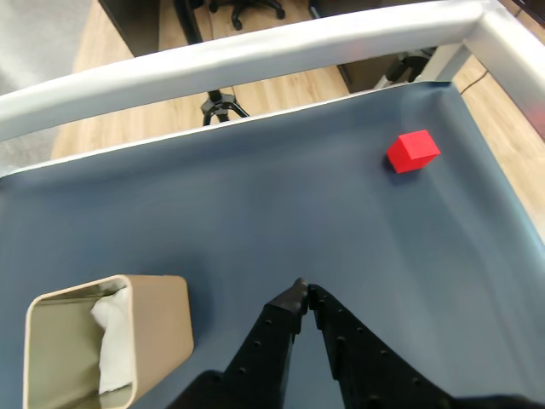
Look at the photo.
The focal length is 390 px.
Do you think point (192, 176) or point (458, 311) is closer to the camera?
Answer:
point (458, 311)
If you measured from the camera, would point (492, 238) or point (104, 178) be closer?
Answer:
point (492, 238)
What is the distance between the camera and point (461, 285)? I need it in cm. Number only.
Answer:
21.2
Please compute the straight-line distance between point (115, 193) and point (492, 238). I need it in cm. Number only.
Answer:
25.9
Give me the range from the camera to point (115, 193). I need it in cm. Number only.
Answer:
25.3
In this picture, how far from the camera is point (354, 198)? I need it in cm. Number only.
Answer:
24.4
How far apart, point to point, are point (461, 285) and point (354, 198)? I need it in cm. Number only.
Answer:
9.1
